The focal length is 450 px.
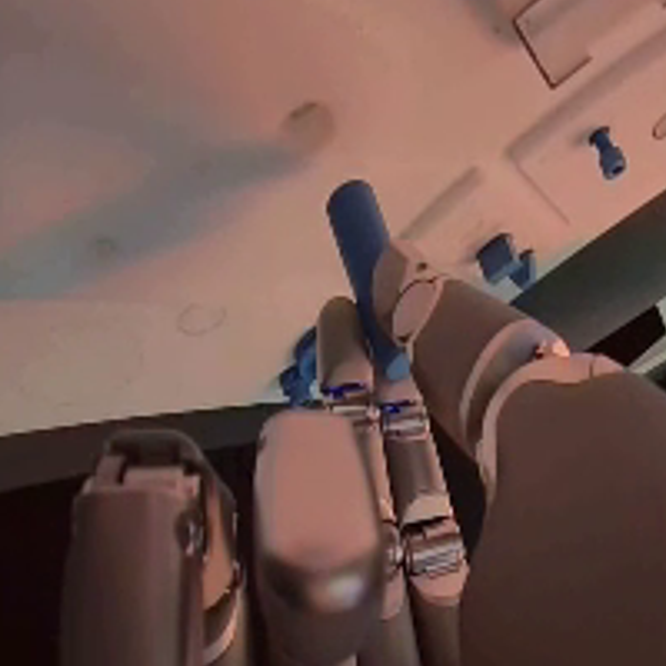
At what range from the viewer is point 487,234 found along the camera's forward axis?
0.25 m

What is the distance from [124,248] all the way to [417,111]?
117mm

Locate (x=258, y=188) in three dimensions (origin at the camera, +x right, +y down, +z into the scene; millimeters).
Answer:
(-30, -44, 176)

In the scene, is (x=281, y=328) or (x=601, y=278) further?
(x=601, y=278)

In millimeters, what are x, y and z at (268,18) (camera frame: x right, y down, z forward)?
(-23, -71, 124)

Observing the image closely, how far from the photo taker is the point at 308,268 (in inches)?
9.03

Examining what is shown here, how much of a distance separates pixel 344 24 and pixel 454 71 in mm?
48

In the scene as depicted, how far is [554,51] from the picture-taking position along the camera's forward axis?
132mm

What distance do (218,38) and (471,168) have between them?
12.9 cm

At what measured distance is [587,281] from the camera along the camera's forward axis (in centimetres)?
39.3

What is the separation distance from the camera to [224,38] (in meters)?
0.12

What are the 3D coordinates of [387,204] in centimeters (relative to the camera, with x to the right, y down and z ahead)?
(2.4, -4.8, 21.0)

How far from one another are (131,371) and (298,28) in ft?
0.54

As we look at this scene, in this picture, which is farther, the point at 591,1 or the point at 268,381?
the point at 268,381

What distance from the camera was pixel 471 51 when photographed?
0.495 feet

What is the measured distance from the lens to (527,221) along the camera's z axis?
0.25 m

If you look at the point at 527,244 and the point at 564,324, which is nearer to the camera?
the point at 527,244

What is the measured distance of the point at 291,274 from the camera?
22.9 cm

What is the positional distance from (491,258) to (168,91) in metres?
0.19

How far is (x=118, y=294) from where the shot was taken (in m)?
0.19

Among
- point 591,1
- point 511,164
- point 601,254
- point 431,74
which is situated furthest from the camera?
point 601,254

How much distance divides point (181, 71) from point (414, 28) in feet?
0.23

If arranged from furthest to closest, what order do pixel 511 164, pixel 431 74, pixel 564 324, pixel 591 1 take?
pixel 564 324
pixel 511 164
pixel 431 74
pixel 591 1
